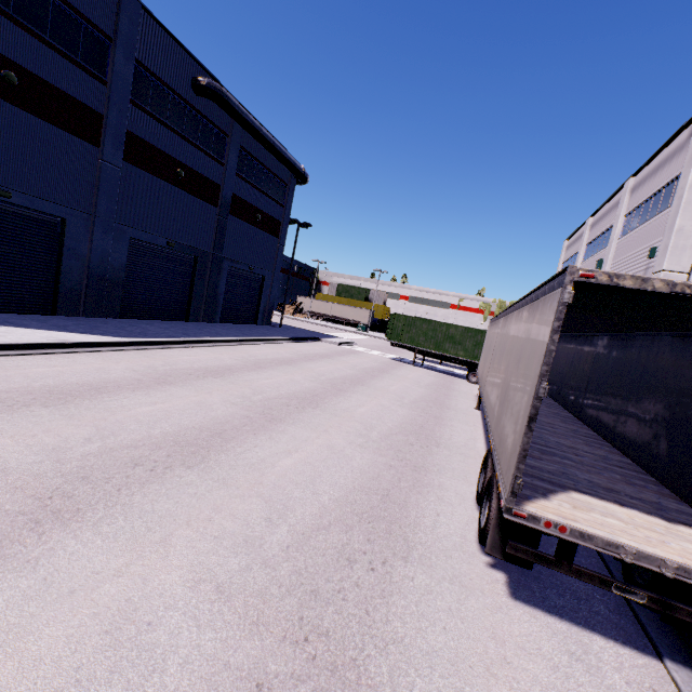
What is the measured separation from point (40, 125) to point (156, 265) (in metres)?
7.87

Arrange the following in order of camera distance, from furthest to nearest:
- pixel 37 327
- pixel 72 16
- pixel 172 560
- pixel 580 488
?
pixel 72 16
pixel 37 327
pixel 580 488
pixel 172 560

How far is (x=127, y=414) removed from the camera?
24.5 feet

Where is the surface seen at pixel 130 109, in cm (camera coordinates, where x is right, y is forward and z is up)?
(-1055, 1692, 1155)

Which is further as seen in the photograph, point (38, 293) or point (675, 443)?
point (38, 293)

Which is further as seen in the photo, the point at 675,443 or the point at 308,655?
the point at 675,443

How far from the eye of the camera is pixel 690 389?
221 inches

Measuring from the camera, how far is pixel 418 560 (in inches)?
186

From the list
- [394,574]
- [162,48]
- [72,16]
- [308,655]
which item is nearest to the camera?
[308,655]

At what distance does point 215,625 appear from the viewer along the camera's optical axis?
3.26m

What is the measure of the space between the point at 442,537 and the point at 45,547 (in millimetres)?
5054

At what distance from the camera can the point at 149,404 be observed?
826 cm

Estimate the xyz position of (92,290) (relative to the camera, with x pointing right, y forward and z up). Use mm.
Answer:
(-12412, 16938, 2726)

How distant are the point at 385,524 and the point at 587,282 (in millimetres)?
4311

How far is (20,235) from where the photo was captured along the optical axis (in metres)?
14.3

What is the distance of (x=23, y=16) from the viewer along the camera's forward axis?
42.1 ft

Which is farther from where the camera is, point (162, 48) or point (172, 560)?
point (162, 48)

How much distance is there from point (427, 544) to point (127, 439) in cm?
554

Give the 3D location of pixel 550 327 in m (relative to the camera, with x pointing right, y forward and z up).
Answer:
(2.29, 3.86, 0.21)

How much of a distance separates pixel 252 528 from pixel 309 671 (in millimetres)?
1964

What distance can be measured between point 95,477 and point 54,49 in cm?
1807

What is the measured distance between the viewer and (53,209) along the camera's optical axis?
48.9 feet

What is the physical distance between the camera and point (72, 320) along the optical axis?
15.4 m
